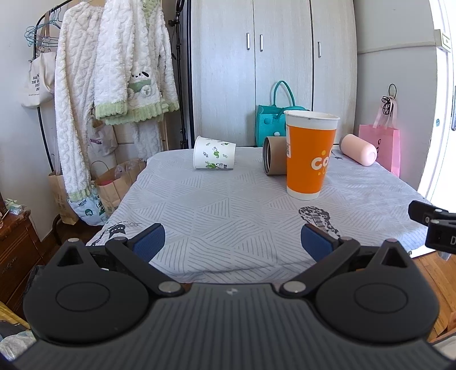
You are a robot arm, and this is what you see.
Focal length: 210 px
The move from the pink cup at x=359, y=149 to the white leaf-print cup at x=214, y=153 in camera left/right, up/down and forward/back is 36 centimetres to the left, 2 centimetres down and 5 centimetres back.
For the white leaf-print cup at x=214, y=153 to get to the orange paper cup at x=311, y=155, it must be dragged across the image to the right.
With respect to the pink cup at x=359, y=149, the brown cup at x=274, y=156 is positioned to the left in the frame.
